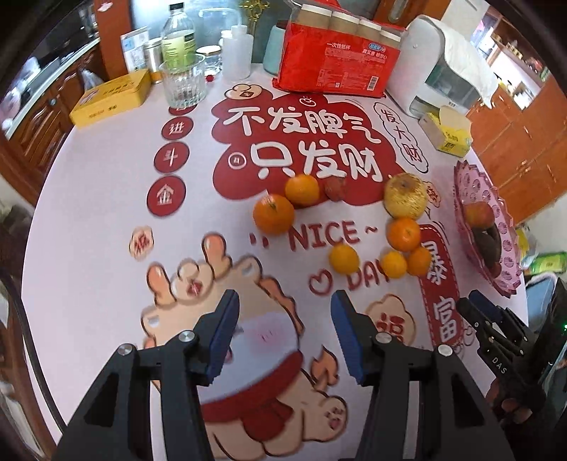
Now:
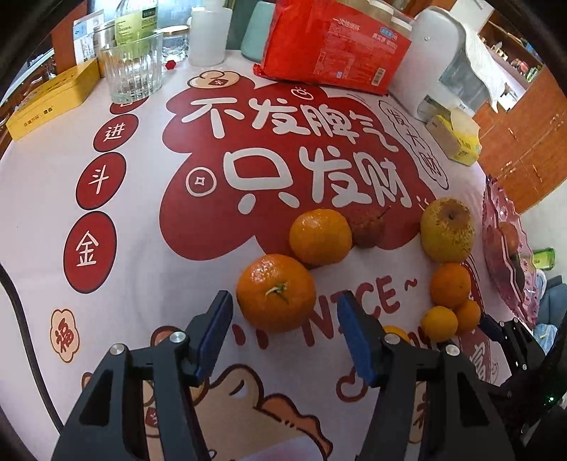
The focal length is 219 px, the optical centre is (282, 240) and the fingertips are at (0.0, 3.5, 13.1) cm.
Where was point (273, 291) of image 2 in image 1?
[270, 206]
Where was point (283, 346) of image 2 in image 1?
[277, 248]
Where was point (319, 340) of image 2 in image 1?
[299, 249]
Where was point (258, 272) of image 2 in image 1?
[264, 200]
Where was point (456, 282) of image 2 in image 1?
[405, 229]
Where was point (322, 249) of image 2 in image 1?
[302, 196]
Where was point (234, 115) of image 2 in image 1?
[257, 120]
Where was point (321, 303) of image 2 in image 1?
[302, 228]
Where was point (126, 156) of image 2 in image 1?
[188, 144]
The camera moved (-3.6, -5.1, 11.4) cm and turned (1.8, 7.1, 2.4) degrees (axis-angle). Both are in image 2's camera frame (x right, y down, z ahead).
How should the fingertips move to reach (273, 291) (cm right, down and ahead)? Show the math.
Same point in image 1: (270, 206)
Lens distortion: small
With the camera's turn undone = (270, 206) rotated by (-1.8, -7.1, -2.4) degrees = (241, 214)
Disparity in y = 214 - 291 = -77 px
Pixels from centre = 214 - 240 = -26 px
Depth = (focal length * move down - pixels from centre * move ahead) / disparity = (219 * (-5.1) - (-26) * 11.4) / (-77) = (-1116.9 - (-296.4)) / (-77) = -820.5 / (-77) = 10.7 cm
Right of the camera = (x - centre x) * depth / focal length = (273 - 282) * 10.7 / 219 = -0.4 cm
Down from the camera = (y - centre y) * depth / focal length = (291 - 240) * 10.7 / 219 = 2.5 cm
Offset = (right, down, depth) - fingertips = (-0.4, 2.5, 10.7) - (0.0, 3.5, 13.1) = (-0.4, -1.0, -2.4) cm
Between the fingers? maybe
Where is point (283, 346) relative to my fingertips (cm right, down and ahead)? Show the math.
Same point in image 1: (277, 248)
Lens distortion: too large to triangulate
Depth ≈ 12.8 cm
Right of the camera ≈ 0.1 cm
Down from the camera ≈ 6.8 cm
Offset = (right, down, depth) - fingertips = (0.1, 6.8, 12.8) - (0.0, 3.5, 13.1) = (0.1, 3.3, -0.3) cm
Between the fingers? no
